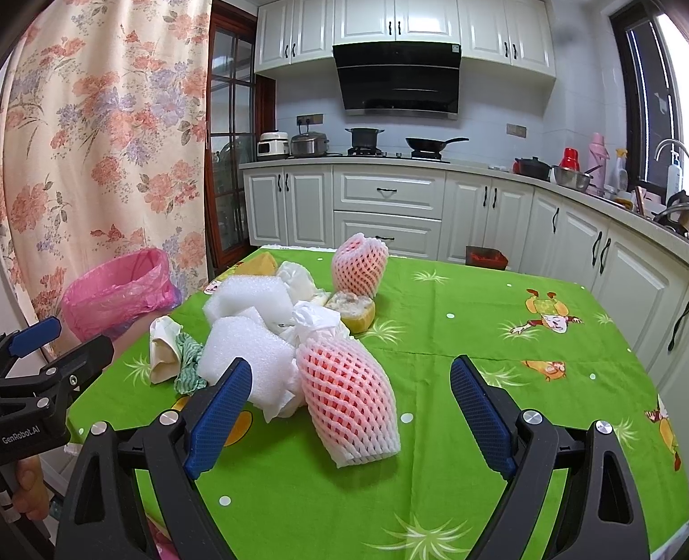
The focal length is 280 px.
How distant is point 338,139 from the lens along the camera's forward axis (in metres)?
2.156

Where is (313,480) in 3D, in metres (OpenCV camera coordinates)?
(-0.027, 0.166, 0.185)

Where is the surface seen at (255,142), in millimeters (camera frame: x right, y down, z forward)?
(-821, -1266, 2241)

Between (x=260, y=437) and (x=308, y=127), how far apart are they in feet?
8.180

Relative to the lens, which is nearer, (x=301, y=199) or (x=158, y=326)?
(x=158, y=326)

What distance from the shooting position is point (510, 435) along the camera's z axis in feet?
0.205

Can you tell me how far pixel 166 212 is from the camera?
2.178ft

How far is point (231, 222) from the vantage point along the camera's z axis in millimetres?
2251

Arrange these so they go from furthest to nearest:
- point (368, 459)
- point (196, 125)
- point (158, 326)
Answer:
1. point (196, 125)
2. point (158, 326)
3. point (368, 459)

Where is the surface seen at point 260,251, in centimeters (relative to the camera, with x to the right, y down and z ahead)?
(-20.8, -7.2, 66.3)

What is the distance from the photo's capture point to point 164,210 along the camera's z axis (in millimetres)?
654

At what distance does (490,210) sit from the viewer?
5.024 ft

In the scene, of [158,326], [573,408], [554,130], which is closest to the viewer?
[573,408]

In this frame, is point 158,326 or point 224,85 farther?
point 224,85

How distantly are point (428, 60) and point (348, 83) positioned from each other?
2.100 ft

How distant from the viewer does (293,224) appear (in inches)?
79.99

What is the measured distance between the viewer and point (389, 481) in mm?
182

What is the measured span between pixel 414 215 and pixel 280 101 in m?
1.711

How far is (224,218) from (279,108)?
3.793 ft

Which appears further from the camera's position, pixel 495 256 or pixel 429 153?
pixel 429 153

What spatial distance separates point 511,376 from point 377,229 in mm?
1633

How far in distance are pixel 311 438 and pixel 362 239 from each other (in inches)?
11.16

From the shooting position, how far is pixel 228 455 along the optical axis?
0.202m
